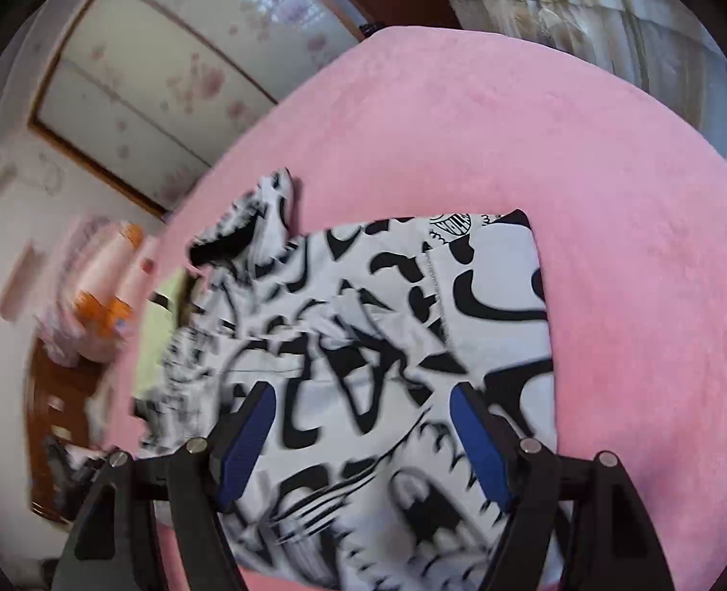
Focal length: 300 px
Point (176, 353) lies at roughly four hundred thirty-seven millimetres from the camera.
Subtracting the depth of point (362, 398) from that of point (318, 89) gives six hundred seven millimetres.
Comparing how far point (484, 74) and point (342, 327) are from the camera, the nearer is point (342, 327).
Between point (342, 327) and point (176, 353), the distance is three hundred sixty-six millimetres.
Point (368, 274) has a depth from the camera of two hundred seventy-three millimetres.
